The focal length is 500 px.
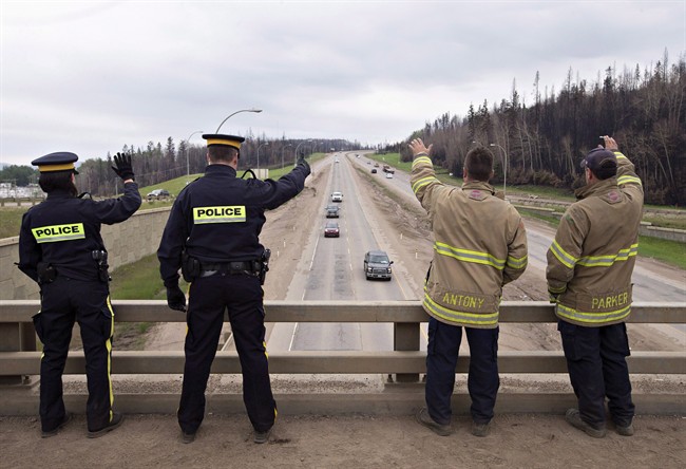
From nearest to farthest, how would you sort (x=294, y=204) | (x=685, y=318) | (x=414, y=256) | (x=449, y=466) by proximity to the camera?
(x=449, y=466) → (x=685, y=318) → (x=414, y=256) → (x=294, y=204)

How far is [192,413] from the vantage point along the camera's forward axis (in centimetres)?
360

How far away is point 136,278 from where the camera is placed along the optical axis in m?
25.7

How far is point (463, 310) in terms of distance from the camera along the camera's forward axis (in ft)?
11.8

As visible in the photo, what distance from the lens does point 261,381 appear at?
3.63 metres

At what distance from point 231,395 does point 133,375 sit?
3.83 feet

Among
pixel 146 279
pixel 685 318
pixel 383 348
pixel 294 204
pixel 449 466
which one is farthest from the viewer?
pixel 294 204

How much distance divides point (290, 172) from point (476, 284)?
1.66 m

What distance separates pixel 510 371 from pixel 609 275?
3.65 feet

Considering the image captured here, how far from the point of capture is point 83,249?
372cm

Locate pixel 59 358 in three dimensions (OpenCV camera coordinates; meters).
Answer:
(-2.10, 0.92, 3.73)

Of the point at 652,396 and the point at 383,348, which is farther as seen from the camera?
the point at 383,348

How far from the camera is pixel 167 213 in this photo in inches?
1492

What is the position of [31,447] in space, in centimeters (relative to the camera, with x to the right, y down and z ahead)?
(-219, 149, 353)

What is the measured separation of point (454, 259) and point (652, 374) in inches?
94.4

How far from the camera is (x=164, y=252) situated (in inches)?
140

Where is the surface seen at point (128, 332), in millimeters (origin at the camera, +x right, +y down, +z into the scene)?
(-7823, 3556, 18312)

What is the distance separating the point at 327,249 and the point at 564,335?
36792 millimetres

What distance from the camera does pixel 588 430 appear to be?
3732mm

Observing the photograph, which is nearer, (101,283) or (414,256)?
(101,283)

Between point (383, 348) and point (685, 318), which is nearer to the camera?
point (685, 318)

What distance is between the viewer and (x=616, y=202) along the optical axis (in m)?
3.66

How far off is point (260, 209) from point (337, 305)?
3.38 feet
